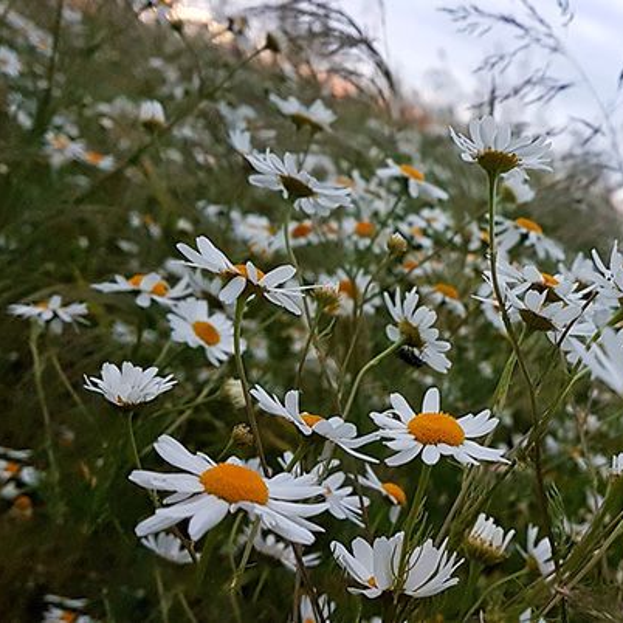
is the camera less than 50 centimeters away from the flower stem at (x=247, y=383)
Yep.

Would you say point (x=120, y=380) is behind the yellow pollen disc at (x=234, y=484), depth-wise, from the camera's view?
Yep.

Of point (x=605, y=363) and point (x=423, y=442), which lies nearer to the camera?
point (x=605, y=363)

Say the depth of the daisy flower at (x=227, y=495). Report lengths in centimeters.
33.5

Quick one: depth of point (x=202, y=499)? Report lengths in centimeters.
33.2

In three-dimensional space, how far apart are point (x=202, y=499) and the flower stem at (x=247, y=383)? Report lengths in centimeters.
5.2

